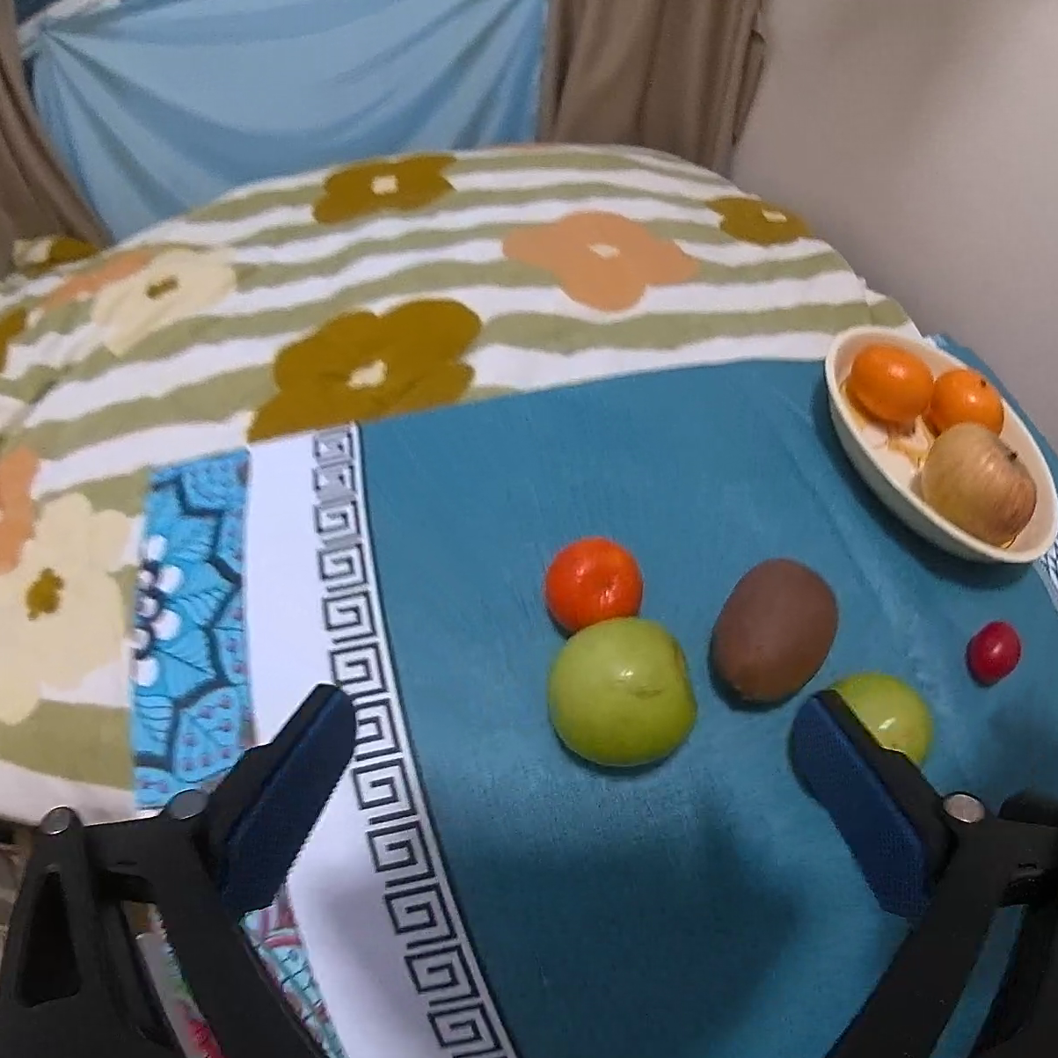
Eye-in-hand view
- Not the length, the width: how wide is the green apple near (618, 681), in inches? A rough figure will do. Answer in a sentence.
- The span of the green apple near (618, 681) from edge to edge is 2 inches.
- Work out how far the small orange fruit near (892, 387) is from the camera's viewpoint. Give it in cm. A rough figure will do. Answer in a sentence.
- Looking through the camera, the small orange fruit near (892, 387) is about 28 centimeters away.
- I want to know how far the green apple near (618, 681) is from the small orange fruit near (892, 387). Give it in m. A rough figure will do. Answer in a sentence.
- The vector from the green apple near (618, 681) to the small orange fruit near (892, 387) has a length of 0.26 meters.
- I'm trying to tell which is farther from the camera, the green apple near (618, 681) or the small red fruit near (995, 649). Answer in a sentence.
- For the green apple near (618, 681) versus the small red fruit near (995, 649), the deeper object is the small red fruit.
